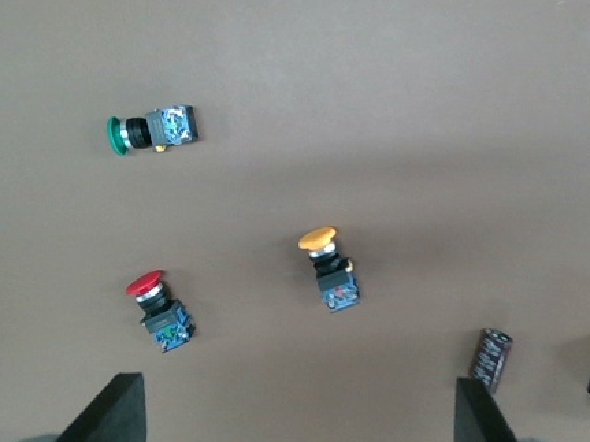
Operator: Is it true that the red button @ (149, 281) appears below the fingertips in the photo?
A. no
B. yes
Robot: A
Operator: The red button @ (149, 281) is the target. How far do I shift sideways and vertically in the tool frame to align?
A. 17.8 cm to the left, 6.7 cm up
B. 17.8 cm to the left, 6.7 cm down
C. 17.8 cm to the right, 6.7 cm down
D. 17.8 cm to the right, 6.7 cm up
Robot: B
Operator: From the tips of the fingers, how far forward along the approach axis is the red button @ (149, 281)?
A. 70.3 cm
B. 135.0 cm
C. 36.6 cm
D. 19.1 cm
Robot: C
